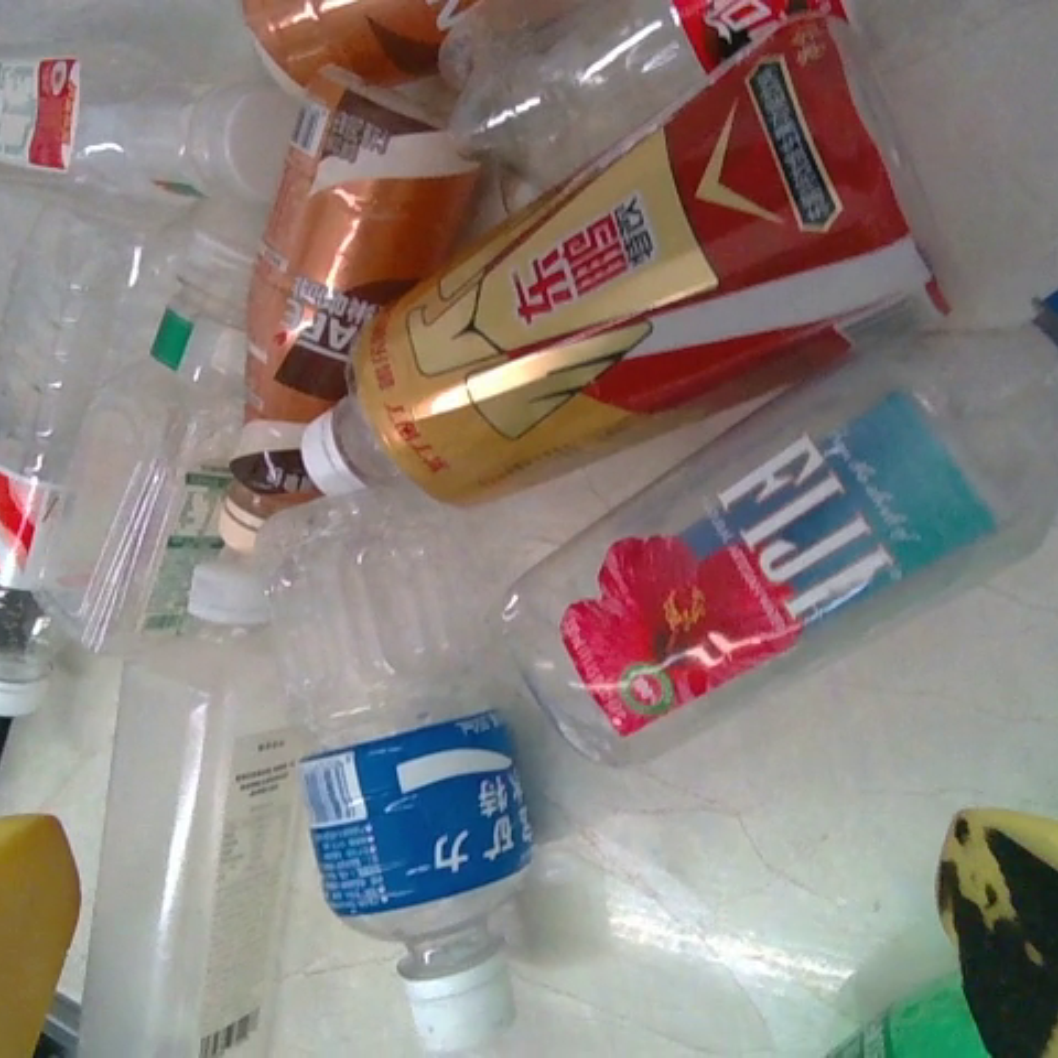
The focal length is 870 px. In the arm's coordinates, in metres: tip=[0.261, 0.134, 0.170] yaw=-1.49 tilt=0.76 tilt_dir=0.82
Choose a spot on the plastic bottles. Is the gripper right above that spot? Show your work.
Plastic bottles: pixel (633, 329)
Where the gripper would land: (833, 703)
Offset right in the image ≈ -0.026 m
Offset up in the image ≈ 0.087 m
Image right, in the arm's axes = (cos(yaw), sin(yaw)) = (cos(-1.49), sin(-1.49)) = (0.081, -0.997)
Image up, in the arm's axes = (-sin(yaw), cos(yaw)) = (0.997, 0.081)
Move = offset right * image right + offset up * image up = -0.026 * (0.081, -0.997) + 0.087 * (0.997, 0.081) = (0.085, 0.033) m
Target = tip + move = (0.261, 0.134) + (0.085, 0.033) = (0.346, 0.167) m
Length of the move = sqrt(0.085^2 + 0.033^2) = 0.091 m
Lined up (within 0.02 m)? 0.091 >= 0.02, so no
